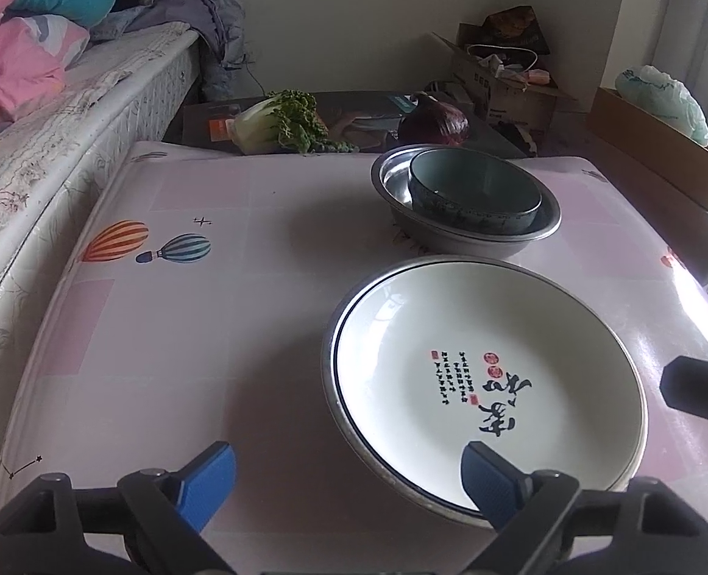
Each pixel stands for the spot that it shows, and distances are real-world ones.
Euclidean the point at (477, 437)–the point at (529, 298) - 11.5 cm
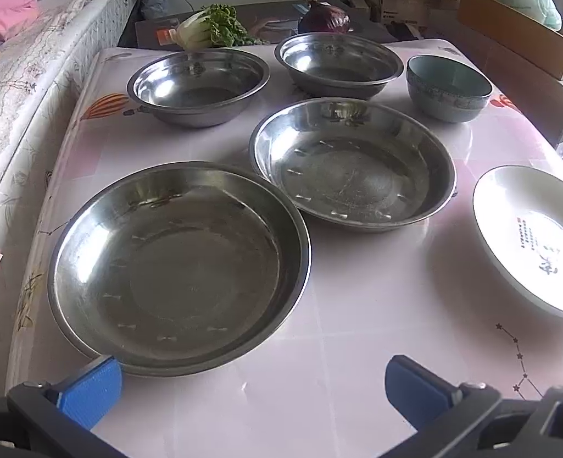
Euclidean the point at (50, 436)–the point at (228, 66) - 50.4 cm
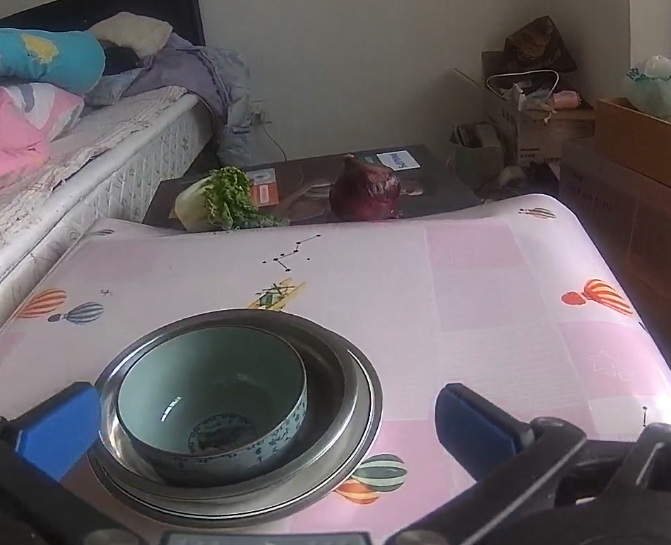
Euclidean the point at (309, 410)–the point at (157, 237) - 44.3 cm
